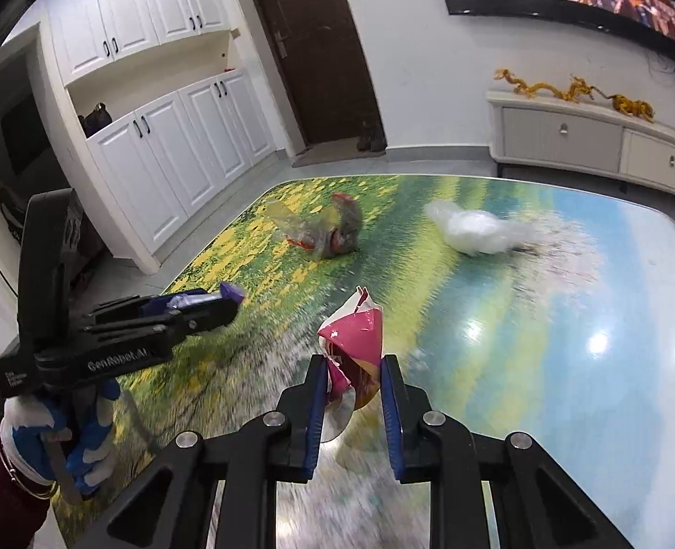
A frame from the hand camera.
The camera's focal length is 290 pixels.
Q: The point at x=266, y=342 and the point at x=453, y=348: which of them is farther from the lens?
A: point at x=266, y=342
Q: what depth is the point at x=176, y=248 at
Use centimeters. Number only.
A: 163.8
Q: Report the depth value at the point at x=366, y=52. Use centimeters. Number only.
A: 118.2
Q: Guess how far the point at x=374, y=89 is from the lens. Use centimeters. Number only.
A: 133.0
Q: Does the point at x=386, y=62 fall at a range of less than 200 cm from the camera? Answer yes or no.
A: yes
